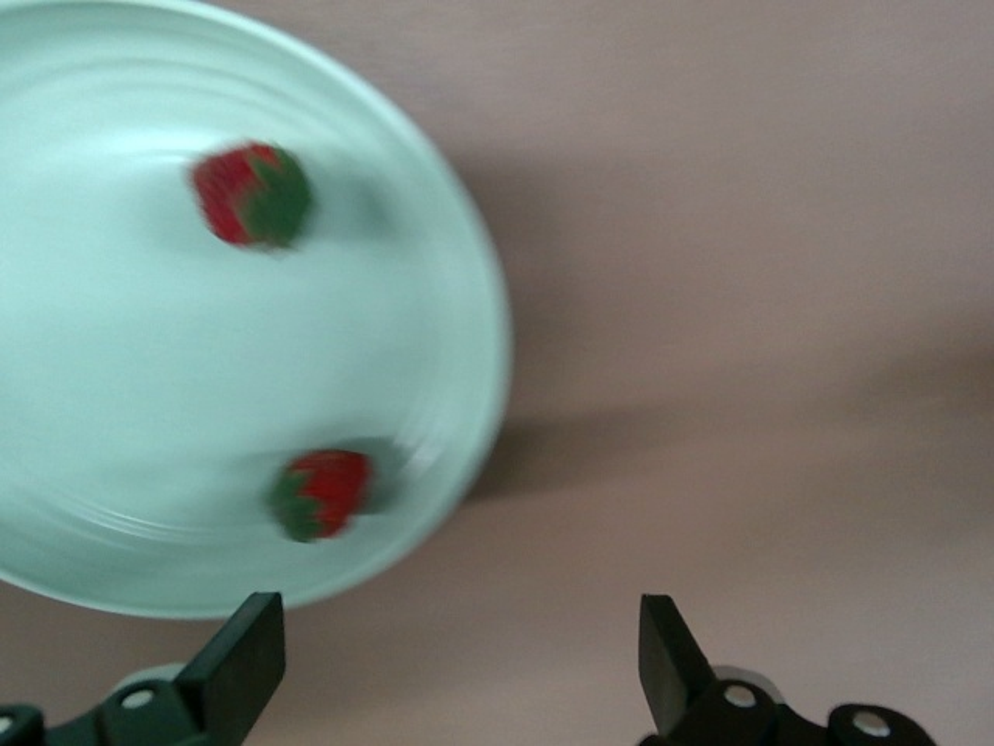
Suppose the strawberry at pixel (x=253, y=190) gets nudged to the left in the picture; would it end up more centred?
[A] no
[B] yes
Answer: [A]
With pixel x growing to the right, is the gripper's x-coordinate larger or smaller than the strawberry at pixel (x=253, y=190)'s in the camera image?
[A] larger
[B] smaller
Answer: [A]
